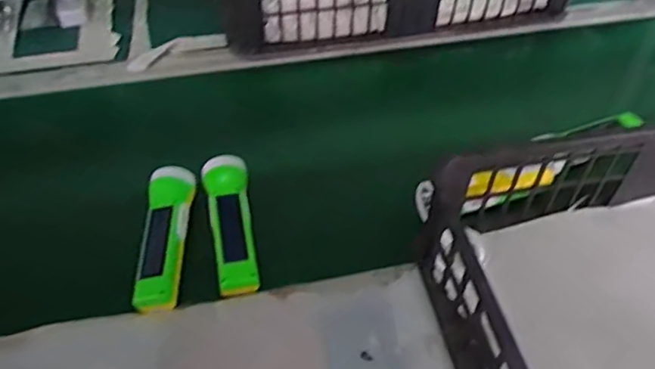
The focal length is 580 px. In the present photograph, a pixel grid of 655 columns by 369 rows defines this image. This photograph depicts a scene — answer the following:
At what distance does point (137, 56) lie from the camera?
848 millimetres

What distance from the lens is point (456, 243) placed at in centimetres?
54.2

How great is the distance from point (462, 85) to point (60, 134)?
65.4 centimetres

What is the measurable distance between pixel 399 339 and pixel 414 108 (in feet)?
1.706

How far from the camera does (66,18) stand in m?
0.906

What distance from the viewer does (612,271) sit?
0.639 m

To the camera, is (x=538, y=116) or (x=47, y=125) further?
(x=538, y=116)

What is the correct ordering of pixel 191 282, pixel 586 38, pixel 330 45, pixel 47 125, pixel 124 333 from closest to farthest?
pixel 124 333 → pixel 191 282 → pixel 47 125 → pixel 330 45 → pixel 586 38

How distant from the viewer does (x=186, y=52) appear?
0.886 meters

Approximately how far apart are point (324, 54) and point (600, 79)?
533mm

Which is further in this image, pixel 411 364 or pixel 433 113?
pixel 433 113

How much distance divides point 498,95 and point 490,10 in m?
0.173

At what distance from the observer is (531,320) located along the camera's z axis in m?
0.590

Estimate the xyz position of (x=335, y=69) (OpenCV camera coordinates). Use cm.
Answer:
(1.3, -18.5, 93.1)

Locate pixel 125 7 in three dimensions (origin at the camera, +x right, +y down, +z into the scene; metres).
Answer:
(-0.315, -0.276, 0.903)

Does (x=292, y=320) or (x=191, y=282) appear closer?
(x=292, y=320)

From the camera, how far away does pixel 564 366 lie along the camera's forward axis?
56.1 centimetres

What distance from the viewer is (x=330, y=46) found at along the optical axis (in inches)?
35.50

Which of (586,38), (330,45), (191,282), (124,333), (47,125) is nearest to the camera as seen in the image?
(124,333)

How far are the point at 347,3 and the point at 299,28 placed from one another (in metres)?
0.080

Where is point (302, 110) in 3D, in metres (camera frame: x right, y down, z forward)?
(-0.040, -0.120, 0.943)

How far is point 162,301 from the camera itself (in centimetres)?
58.5

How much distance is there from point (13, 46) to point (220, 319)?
0.512 meters
